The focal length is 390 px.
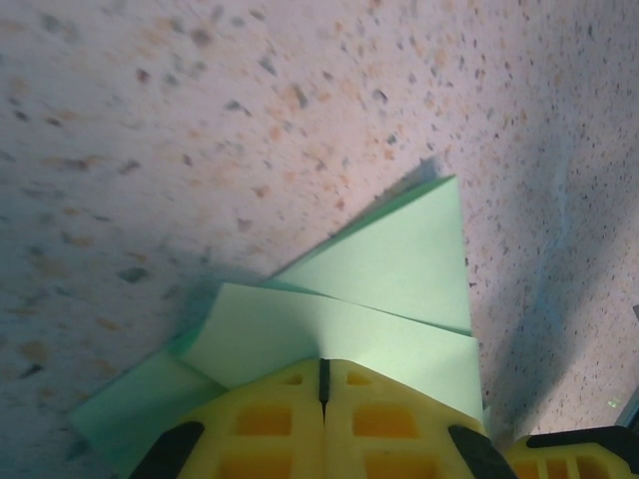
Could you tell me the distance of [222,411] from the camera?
6.7cm

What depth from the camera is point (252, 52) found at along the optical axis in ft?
0.226

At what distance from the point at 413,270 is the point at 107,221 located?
0.075m

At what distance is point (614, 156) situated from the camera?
0.183m

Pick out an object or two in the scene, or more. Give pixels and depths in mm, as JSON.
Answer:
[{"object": "paper", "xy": [399, 259], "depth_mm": 102}]

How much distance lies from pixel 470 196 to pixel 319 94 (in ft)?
0.207

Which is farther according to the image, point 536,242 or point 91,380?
point 536,242

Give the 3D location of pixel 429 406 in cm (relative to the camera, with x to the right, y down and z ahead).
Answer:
(1.9, 2.9, 6.8)

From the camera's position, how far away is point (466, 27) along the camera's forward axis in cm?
10.2

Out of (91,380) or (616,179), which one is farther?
(616,179)

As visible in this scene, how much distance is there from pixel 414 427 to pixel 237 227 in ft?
0.155

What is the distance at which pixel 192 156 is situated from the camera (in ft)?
0.218

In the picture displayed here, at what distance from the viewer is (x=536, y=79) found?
128mm

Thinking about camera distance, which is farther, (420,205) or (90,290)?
(420,205)

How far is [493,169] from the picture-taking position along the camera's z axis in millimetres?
123

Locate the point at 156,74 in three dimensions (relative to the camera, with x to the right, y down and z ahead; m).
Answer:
(-0.026, -0.026, 0.060)

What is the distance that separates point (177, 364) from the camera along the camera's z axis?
7.3 cm

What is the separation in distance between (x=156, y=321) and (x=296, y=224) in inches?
1.29
